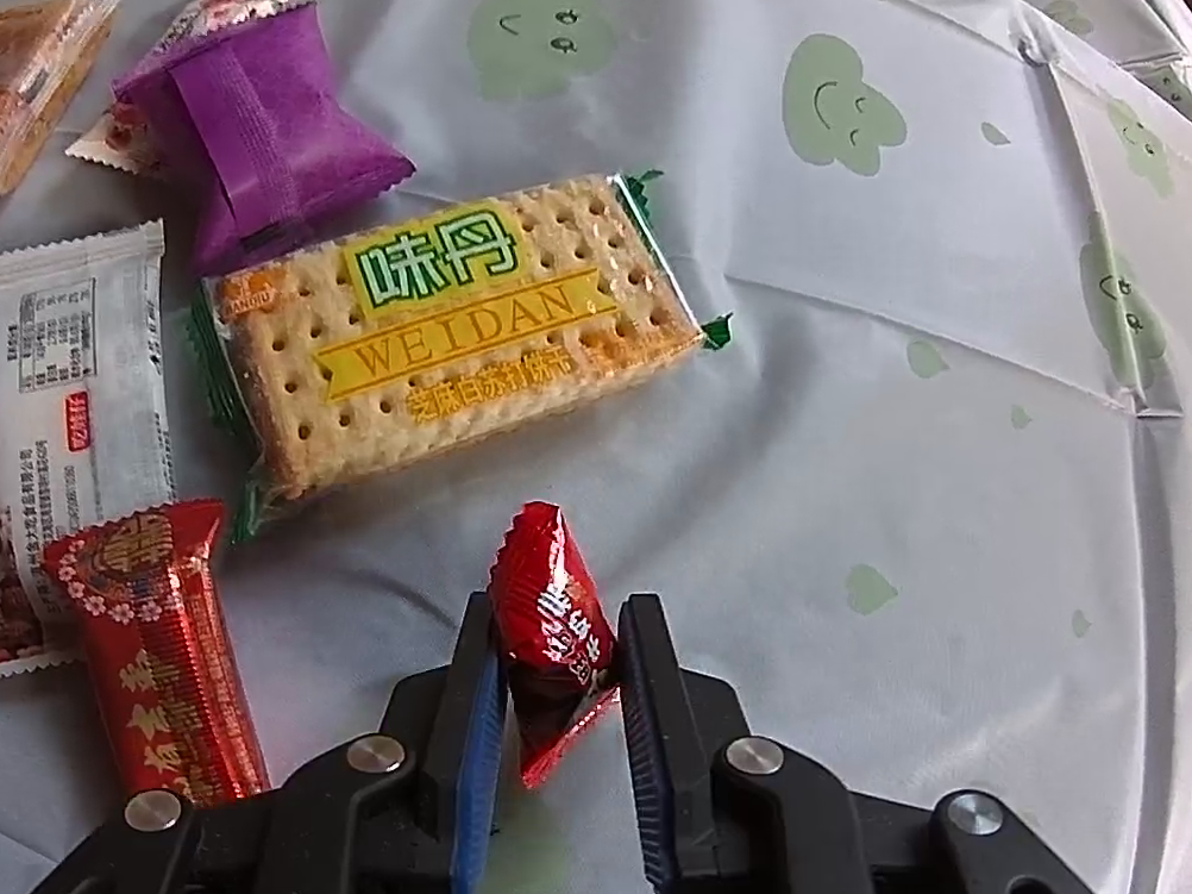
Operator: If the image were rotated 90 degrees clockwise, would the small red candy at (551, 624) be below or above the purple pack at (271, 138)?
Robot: Below.
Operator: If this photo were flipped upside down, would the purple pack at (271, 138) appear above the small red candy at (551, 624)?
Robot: No.
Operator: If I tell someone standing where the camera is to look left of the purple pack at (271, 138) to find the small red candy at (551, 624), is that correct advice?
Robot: No.
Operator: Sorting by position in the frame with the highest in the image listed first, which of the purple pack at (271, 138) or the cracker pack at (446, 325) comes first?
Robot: The purple pack.
